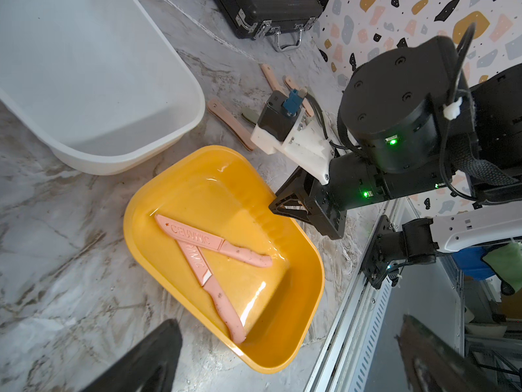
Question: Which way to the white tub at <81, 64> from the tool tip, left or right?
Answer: Left.

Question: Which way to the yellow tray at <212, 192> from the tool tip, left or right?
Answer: Left.

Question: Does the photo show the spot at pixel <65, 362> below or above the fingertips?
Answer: Below.

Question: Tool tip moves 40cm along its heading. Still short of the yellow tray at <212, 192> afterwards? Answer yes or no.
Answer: No.

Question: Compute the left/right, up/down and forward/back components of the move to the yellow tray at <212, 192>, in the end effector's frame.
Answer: 4.3in left; 1.5in down; 8.6in forward.

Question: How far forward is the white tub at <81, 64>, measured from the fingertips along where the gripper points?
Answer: 9.0in.

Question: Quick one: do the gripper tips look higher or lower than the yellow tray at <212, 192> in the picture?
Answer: Lower.

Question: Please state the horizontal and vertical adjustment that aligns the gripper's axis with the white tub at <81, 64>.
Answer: 9.3in left; 4.3in up.

